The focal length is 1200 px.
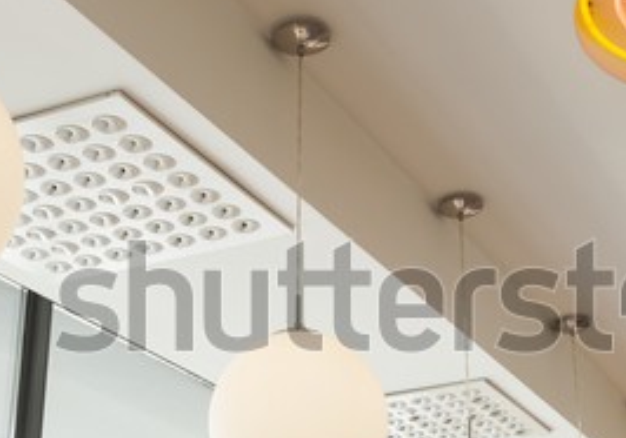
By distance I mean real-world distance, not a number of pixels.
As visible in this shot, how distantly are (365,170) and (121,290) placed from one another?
542 millimetres

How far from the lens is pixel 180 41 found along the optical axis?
1.87 m

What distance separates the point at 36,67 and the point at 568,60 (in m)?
0.97

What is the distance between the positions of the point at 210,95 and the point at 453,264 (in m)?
1.01

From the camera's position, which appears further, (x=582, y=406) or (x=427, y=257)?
(x=582, y=406)

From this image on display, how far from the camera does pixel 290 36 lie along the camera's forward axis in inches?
83.9

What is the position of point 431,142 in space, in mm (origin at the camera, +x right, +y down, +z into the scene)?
(247, -159, 2498)

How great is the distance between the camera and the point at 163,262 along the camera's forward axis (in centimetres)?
234

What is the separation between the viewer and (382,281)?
2431 mm

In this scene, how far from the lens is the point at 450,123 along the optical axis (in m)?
2.43

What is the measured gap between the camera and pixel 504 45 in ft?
7.15

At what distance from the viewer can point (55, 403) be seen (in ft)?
8.88

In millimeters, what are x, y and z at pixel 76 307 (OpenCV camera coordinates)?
(-476, 181, 2492)

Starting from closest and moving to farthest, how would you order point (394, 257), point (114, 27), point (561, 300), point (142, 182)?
point (114, 27) → point (142, 182) → point (394, 257) → point (561, 300)

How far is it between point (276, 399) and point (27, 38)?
61cm

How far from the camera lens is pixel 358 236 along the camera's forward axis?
230 centimetres

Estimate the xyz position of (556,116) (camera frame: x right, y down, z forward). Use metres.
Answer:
(0.49, -0.21, 2.40)

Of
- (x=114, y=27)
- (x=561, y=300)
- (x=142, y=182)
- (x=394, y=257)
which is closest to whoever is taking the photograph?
(x=114, y=27)

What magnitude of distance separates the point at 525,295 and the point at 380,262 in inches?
34.4

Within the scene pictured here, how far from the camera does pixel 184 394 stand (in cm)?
319

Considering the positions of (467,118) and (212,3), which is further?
(467,118)

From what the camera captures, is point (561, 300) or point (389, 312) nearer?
point (389, 312)

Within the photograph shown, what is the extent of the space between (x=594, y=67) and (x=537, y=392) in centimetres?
112
